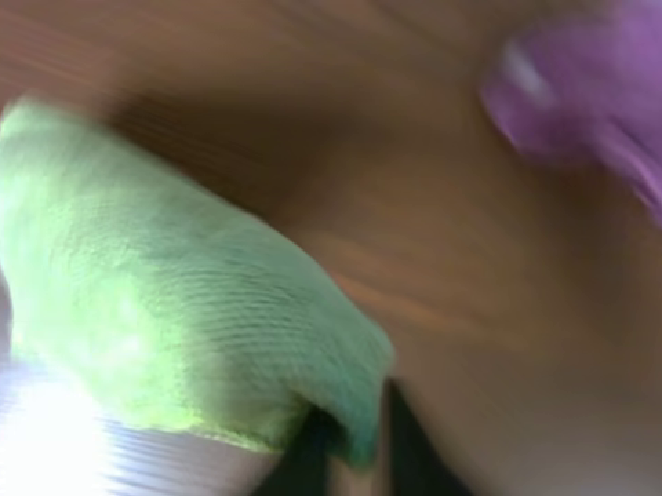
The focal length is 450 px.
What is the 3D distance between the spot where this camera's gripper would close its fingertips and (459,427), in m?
0.304

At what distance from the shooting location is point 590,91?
0.349 meters

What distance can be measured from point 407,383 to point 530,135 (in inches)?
8.81

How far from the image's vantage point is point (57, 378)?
31.0 centimetres

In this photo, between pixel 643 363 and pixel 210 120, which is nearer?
pixel 210 120

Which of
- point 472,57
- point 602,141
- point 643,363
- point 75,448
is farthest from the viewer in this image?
point 643,363

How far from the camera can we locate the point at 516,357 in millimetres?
367

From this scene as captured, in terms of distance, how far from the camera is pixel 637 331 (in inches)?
15.23

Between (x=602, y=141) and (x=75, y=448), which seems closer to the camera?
(x=75, y=448)

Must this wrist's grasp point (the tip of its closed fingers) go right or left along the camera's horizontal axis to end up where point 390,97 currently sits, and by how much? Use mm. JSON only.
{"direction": "right", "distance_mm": 43}

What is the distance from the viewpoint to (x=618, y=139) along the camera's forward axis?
1.085ft

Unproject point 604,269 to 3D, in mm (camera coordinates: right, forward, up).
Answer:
(242, 381, -19)

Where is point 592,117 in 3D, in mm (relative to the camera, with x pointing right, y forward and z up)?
(208, 344, 104)

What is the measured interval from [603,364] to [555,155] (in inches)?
7.45

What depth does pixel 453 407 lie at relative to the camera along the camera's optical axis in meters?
0.358

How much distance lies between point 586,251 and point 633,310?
0.073 metres

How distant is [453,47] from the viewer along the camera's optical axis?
35.8cm

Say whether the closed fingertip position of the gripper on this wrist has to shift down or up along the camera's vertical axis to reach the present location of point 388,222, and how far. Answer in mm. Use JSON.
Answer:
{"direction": "up", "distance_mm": 54}

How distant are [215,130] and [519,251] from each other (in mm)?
260

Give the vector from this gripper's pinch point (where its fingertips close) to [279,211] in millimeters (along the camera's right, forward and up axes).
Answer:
(-42, 240, 62)

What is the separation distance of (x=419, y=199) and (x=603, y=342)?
0.211 m

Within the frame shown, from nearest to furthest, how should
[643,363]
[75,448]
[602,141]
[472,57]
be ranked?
[75,448] < [602,141] < [472,57] < [643,363]

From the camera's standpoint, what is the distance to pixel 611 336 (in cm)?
38.2

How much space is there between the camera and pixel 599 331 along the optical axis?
380 millimetres

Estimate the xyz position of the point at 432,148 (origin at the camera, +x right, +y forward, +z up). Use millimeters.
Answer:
(82, 355, 80)

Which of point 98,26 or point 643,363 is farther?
point 643,363

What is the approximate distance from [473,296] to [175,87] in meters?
0.278
